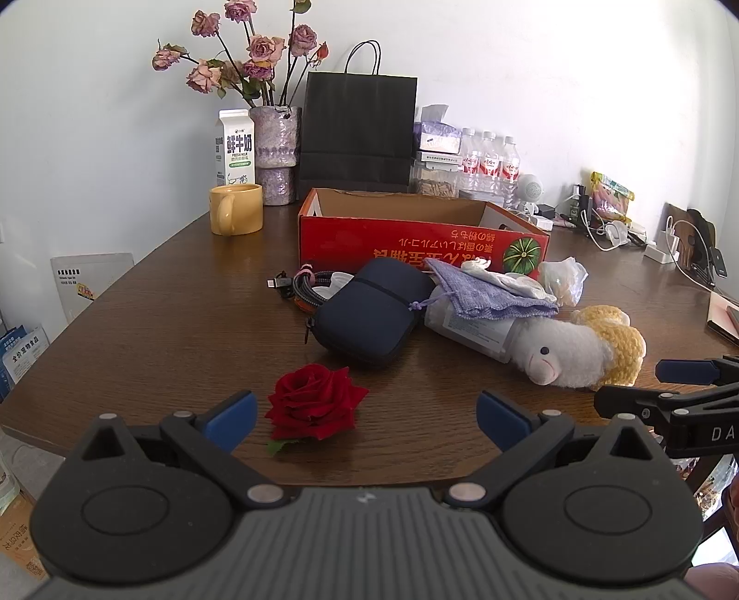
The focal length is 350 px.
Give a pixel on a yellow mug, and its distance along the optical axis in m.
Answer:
[236,215], 0.531 m

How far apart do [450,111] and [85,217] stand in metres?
1.169

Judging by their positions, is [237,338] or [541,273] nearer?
[237,338]

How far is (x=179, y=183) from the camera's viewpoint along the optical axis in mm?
824

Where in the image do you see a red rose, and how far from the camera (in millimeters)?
[314, 402], 184 millimeters

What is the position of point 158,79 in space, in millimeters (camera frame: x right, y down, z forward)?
(-582, -638, 670)

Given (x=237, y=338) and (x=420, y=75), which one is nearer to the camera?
(x=237, y=338)

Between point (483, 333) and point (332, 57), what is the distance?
812 millimetres

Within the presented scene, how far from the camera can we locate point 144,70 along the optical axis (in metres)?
0.646

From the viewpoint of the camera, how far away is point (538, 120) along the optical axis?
2.634 feet

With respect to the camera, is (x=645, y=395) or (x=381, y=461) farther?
(x=381, y=461)

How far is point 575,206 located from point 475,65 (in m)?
0.512

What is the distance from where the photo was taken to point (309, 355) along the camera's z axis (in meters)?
0.275

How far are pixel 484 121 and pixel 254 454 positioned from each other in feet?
3.104

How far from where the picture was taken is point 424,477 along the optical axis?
0.179 m

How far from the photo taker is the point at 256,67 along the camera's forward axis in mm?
543

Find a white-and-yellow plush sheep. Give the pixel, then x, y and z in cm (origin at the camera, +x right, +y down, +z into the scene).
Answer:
(582,346), at (16.4, 2.9, 22.5)

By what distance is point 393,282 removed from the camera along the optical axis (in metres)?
0.312

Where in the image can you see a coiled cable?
(310, 286)

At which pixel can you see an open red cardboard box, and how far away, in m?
[416,240], 0.405 m

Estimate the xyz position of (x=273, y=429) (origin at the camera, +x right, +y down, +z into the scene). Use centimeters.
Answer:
(-5.9, 7.6, 20.2)

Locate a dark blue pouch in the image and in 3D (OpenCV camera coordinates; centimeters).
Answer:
[374,314], at (0.6, 0.5, 27.3)

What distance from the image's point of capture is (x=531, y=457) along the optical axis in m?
0.069
